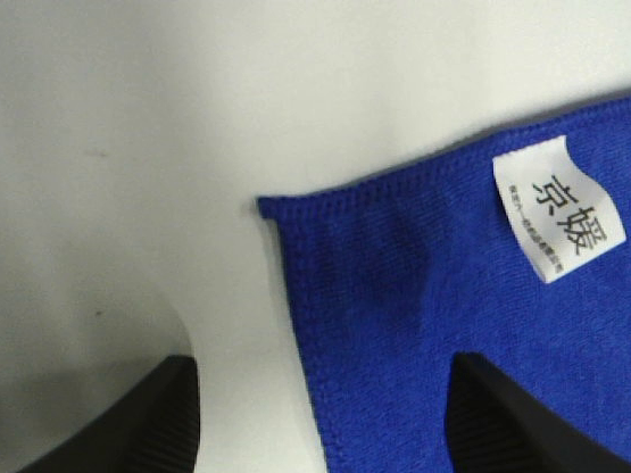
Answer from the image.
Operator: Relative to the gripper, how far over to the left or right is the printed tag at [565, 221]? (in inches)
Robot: It's 2.5 inches right.
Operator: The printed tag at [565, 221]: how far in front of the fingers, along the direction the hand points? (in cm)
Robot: Roughly 3.4 centimetres ahead of the tips.
